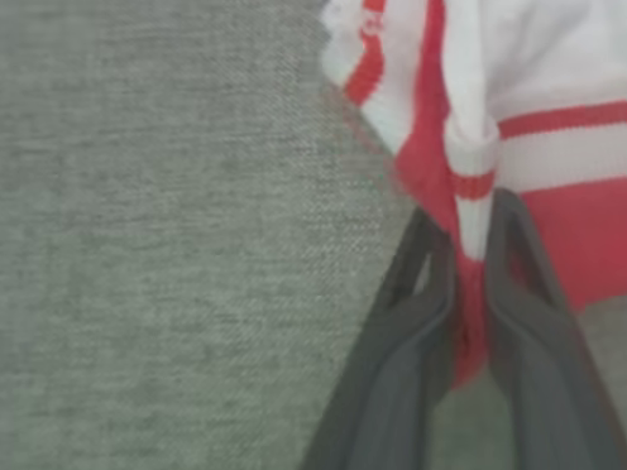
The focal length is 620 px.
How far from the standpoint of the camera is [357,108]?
124 millimetres

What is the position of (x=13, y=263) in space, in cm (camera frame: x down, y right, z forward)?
(0.4, -5.2, 13.2)

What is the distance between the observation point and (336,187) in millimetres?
122

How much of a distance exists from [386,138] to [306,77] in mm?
25

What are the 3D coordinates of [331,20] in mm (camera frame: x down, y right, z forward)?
(-43, 3, 124)

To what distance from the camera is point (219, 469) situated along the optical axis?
0.118 meters

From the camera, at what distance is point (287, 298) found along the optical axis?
0.394 ft

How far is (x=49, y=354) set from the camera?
0.418ft

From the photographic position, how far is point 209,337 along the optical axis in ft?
0.400

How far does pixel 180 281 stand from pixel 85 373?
0.85 inches

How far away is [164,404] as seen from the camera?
12.1 centimetres

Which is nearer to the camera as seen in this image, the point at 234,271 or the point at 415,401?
the point at 415,401

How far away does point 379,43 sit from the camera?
113mm

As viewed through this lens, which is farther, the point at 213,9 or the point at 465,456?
the point at 213,9

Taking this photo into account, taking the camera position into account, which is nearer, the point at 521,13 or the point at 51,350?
the point at 521,13

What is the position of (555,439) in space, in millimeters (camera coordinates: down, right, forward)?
(21, 24, 61)

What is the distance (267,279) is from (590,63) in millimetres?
72

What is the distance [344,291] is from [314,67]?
1.79 inches

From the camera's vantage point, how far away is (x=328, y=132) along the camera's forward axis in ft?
0.409

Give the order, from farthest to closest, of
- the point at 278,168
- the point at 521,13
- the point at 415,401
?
the point at 278,168 > the point at 521,13 > the point at 415,401

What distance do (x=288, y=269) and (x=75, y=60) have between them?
6.2 centimetres

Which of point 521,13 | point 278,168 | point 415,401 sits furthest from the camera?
point 278,168
